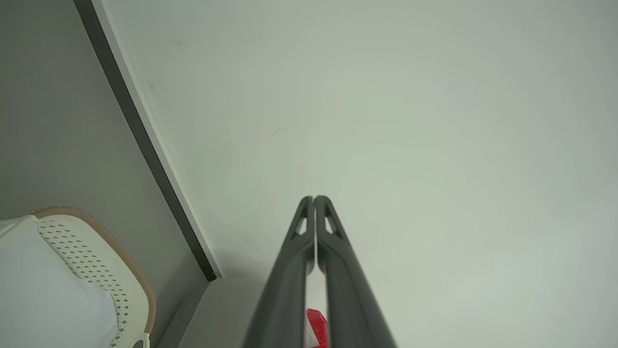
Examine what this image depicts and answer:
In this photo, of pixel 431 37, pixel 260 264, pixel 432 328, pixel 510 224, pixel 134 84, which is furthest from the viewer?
pixel 432 328

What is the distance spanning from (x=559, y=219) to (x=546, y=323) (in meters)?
0.550

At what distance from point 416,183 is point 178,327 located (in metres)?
0.743

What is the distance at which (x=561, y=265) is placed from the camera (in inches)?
28.24

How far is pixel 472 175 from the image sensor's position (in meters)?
0.600

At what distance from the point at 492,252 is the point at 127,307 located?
0.969m

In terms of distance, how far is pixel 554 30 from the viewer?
1.399ft

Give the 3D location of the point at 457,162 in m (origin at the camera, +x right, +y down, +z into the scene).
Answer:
(0.370, -0.053, 0.586)

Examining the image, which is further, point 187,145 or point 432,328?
point 432,328

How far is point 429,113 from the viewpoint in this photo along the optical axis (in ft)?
1.745

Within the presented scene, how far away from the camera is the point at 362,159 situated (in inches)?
23.67

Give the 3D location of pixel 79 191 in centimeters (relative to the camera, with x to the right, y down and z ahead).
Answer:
(-47.1, 1.5, 46.1)

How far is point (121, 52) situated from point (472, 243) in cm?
105.3

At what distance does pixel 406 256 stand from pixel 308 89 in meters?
0.602

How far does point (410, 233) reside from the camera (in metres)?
0.714

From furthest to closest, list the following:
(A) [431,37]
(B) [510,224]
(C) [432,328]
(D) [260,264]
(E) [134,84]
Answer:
1. (C) [432,328]
2. (D) [260,264]
3. (B) [510,224]
4. (E) [134,84]
5. (A) [431,37]

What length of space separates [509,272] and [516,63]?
0.663m

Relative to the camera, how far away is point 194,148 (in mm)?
620

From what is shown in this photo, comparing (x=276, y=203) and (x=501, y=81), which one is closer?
(x=501, y=81)

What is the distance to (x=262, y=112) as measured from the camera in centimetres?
55.8

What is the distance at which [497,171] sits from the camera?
1.929 feet

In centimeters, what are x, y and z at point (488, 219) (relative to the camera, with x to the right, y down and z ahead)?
(51.2, 10.1, 66.2)

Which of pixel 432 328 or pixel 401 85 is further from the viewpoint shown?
pixel 432 328
